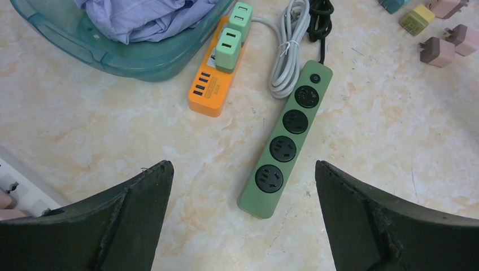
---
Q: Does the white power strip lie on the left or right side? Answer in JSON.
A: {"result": "left"}
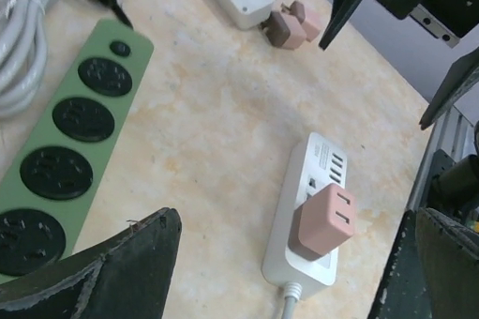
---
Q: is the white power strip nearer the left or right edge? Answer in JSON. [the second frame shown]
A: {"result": "right"}
